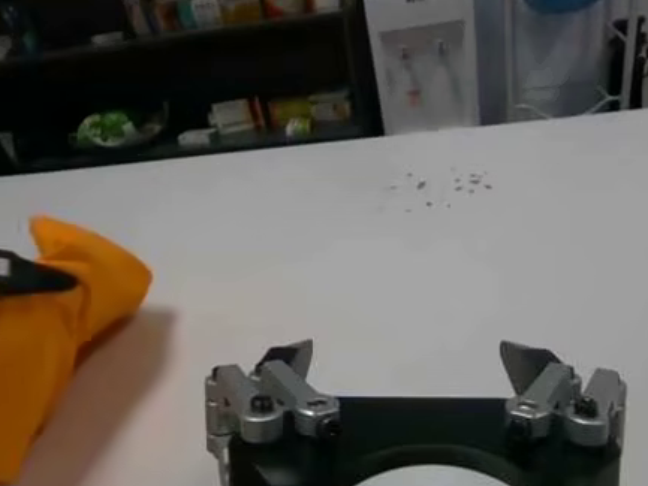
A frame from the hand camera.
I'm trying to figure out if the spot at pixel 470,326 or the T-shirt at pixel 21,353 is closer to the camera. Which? The T-shirt at pixel 21,353 is closer.
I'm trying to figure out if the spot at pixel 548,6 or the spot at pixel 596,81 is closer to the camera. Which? The spot at pixel 548,6 is closer.
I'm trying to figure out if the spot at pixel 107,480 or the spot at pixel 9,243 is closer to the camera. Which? The spot at pixel 107,480 is closer.
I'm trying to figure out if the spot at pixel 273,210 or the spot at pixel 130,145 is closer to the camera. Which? The spot at pixel 273,210 is closer.
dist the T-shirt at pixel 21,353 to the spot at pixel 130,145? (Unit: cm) It comes to 177.7 centimetres.
